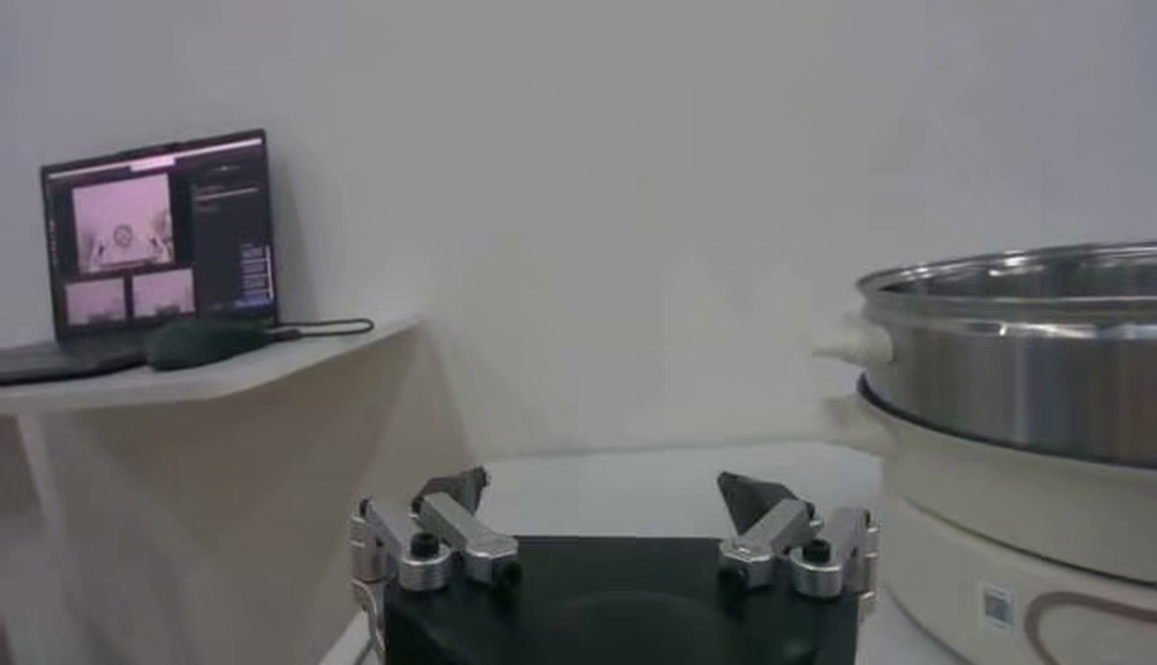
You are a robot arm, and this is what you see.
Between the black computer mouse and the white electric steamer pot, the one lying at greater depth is the black computer mouse.
